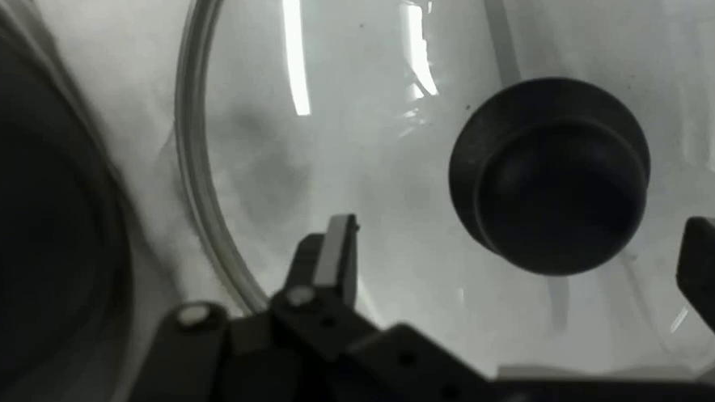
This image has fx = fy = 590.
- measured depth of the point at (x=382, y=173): 0.220 m
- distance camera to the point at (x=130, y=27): 0.214 m
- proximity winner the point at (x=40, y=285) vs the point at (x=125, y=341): The point at (x=40, y=285)
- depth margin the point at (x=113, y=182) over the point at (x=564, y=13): 0.038 m
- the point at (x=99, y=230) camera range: 0.210 m
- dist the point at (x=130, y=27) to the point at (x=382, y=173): 0.103 m
